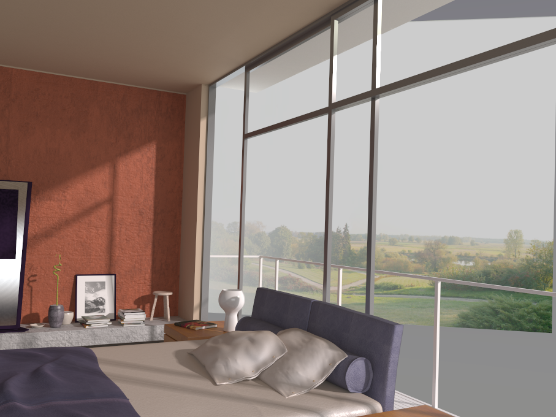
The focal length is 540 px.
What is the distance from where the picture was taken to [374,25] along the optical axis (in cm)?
388

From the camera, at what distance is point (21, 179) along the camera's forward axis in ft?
20.3

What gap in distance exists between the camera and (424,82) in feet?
11.2

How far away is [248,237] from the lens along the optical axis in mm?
23871

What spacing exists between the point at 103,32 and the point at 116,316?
337 centimetres

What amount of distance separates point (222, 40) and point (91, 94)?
2292 mm

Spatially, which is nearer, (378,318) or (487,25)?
(378,318)

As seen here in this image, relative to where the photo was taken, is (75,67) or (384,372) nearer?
(384,372)

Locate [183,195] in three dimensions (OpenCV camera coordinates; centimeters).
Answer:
(-122, -17, 704)

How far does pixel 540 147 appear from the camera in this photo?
2166 centimetres

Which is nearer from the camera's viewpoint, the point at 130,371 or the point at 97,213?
the point at 130,371

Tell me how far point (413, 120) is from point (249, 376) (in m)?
21.0

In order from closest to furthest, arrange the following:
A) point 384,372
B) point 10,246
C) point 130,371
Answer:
point 384,372, point 130,371, point 10,246

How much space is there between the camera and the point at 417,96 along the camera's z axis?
22706 millimetres

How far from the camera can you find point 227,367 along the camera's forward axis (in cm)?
309

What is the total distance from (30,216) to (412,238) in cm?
1833

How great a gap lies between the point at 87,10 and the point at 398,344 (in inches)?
141

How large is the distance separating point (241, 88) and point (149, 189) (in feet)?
5.62

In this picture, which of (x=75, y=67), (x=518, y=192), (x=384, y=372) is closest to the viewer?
(x=384, y=372)

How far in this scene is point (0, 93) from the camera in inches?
241

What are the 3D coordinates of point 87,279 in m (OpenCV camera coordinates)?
(-2.25, 0.84, 6.49)

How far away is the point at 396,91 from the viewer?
3.63 meters

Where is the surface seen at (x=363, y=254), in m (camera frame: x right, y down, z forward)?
(3.62, 1.95, 22.85)
